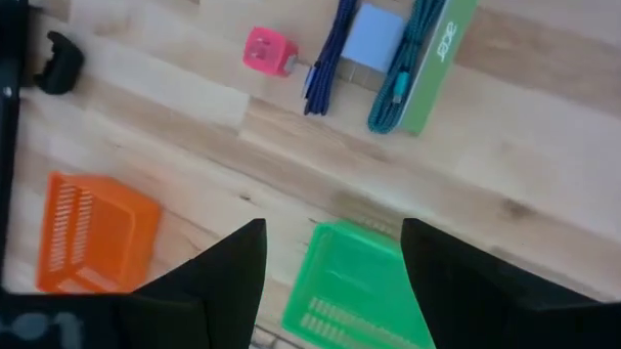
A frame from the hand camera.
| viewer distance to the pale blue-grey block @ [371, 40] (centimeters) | 27 |
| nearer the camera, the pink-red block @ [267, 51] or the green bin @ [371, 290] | pink-red block |
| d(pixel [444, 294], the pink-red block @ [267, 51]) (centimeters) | 25 |
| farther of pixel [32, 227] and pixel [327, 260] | pixel [32, 227] |
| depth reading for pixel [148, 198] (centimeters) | 38 |
